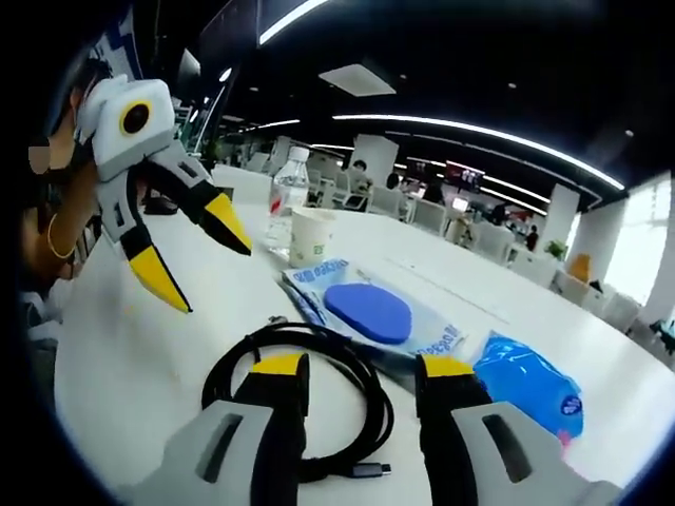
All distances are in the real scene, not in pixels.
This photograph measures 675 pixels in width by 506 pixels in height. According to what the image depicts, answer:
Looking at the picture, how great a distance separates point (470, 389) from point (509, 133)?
4649 mm

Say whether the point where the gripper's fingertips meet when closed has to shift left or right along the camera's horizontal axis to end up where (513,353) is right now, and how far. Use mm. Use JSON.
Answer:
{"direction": "right", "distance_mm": 106}

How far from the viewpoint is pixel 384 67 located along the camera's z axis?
102.04 inches

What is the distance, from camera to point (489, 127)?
312.4cm

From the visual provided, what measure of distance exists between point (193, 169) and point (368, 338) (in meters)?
0.224

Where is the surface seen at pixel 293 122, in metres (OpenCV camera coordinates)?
(-1.631, -3.358, 4.797)

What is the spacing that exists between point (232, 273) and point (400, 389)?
0.244 m

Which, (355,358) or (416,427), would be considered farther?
(355,358)

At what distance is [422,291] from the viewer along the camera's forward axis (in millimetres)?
379

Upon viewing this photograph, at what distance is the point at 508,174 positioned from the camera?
12.634 feet

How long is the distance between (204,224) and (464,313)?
0.370 m

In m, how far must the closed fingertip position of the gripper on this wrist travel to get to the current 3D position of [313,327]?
0.089

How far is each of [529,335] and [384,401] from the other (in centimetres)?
32.9

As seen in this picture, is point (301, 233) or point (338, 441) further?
point (301, 233)

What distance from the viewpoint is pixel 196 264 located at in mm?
254

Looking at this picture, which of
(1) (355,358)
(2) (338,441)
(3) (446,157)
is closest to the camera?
(2) (338,441)

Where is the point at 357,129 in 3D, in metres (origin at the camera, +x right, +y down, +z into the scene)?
(-0.023, -3.049, 4.811)

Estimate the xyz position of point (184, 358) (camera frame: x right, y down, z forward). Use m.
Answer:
(-0.138, 0.082, 0.122)

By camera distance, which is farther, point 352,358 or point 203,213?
point 352,358

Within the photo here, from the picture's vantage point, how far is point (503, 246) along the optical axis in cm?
242.9

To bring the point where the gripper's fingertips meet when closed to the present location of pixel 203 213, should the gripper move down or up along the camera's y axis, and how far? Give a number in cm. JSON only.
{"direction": "up", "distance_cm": 8.4}

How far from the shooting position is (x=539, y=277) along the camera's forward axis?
7.590ft

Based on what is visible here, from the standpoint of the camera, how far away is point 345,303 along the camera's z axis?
0.834 ft

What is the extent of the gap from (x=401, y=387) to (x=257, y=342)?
0.127m

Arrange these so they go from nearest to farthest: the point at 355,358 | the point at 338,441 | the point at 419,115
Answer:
the point at 338,441
the point at 355,358
the point at 419,115

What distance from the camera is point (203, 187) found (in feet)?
0.432

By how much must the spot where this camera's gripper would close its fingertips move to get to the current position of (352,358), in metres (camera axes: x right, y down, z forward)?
(-0.016, 0.032, 0.045)
